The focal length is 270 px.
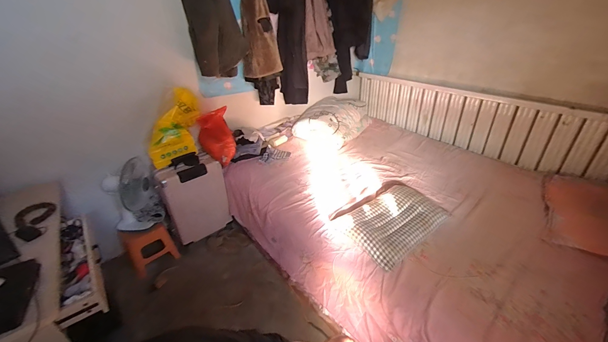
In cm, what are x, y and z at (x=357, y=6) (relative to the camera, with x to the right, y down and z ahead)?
(40.6, -123.9, 200.1)

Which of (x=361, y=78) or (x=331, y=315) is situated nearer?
(x=331, y=315)

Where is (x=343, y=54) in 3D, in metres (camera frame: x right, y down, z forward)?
(0.318, -0.945, 2.152)

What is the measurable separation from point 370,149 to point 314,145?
444 millimetres

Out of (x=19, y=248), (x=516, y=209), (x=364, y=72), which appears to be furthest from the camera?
(x=364, y=72)

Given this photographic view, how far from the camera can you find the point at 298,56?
189.7cm

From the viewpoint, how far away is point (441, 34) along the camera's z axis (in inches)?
74.54

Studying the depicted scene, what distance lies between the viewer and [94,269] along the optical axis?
3.353 ft

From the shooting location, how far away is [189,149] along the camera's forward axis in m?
1.661

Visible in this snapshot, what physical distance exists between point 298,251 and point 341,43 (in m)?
1.617

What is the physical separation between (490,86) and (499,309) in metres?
1.552

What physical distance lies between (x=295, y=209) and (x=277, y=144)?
70.8cm

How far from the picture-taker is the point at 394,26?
2.067 meters

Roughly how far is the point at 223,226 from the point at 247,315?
0.625 metres

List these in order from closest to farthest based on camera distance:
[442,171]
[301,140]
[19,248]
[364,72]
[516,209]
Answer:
1. [19,248]
2. [516,209]
3. [442,171]
4. [301,140]
5. [364,72]

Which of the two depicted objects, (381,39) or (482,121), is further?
(381,39)

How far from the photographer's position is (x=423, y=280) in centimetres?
106.8

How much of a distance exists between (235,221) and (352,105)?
1288mm

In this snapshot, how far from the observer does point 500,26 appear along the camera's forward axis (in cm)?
170.4

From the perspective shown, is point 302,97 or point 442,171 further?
point 302,97

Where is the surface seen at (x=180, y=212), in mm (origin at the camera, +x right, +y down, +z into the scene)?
(-790, 269, 1704)

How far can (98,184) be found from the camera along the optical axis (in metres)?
1.429

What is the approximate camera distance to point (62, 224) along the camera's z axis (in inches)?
47.16
